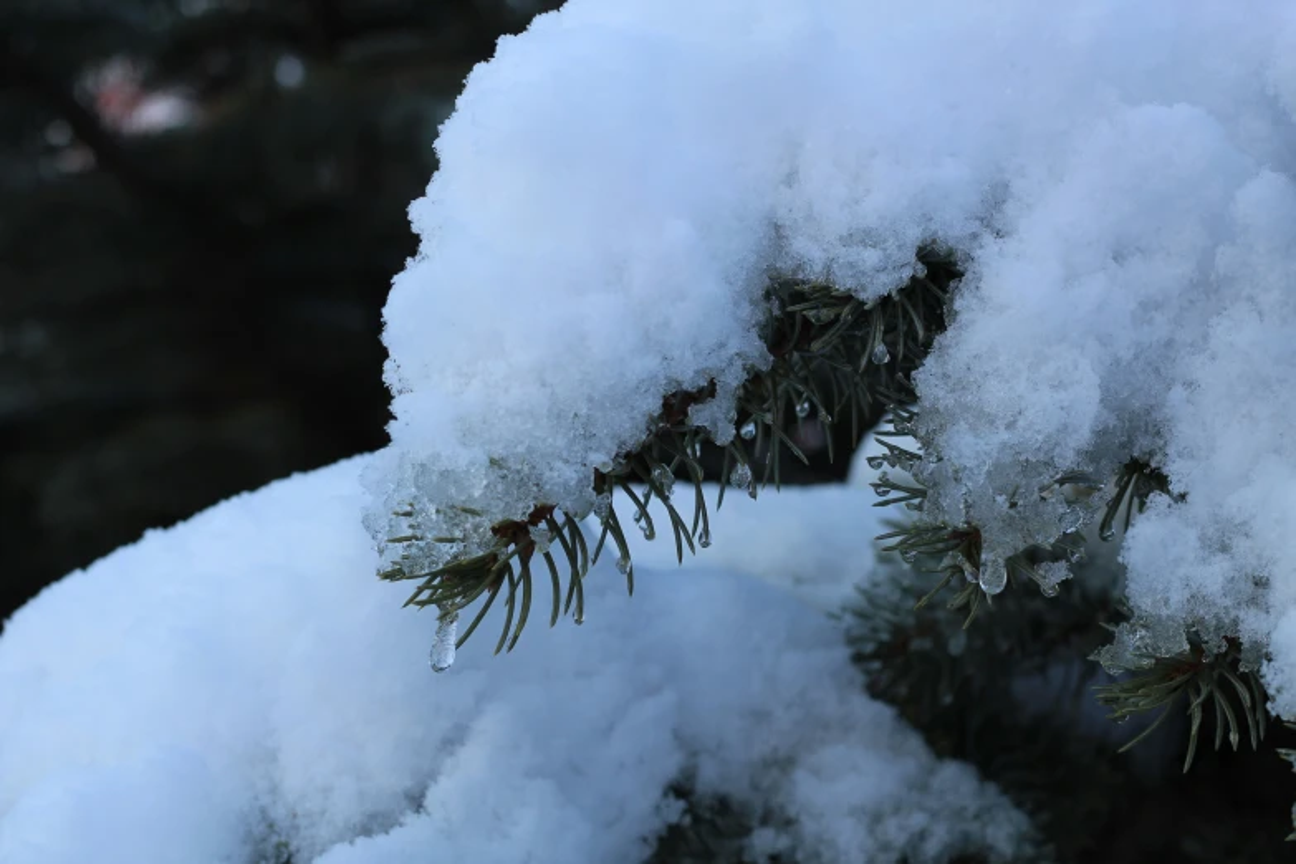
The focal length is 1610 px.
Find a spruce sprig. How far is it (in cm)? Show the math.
Pixel: (772, 404)
Opposite edges: (444, 618), (960, 270)
Apparent size = sqrt((960 - 444)**2 + (618 - 270)**2) = 622 px
Real size ~ 13.0 cm
Distance = focal length * real size / apparent size = 1610 * 13.0 / 622 = 33.6 cm
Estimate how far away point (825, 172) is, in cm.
32.4
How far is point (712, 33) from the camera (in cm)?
33.5
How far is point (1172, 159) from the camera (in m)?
0.31
